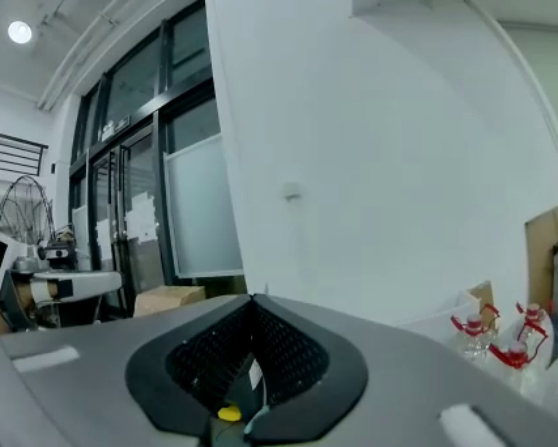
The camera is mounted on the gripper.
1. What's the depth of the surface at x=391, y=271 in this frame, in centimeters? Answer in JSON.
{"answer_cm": 96}
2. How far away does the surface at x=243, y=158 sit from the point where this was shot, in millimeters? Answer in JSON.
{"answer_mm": 1162}
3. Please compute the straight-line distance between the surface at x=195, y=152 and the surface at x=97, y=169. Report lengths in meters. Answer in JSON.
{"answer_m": 1.88}
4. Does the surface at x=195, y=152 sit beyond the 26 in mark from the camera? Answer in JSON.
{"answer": true}
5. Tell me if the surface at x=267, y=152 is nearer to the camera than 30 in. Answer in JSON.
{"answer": false}
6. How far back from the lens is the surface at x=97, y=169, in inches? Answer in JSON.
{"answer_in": 82}
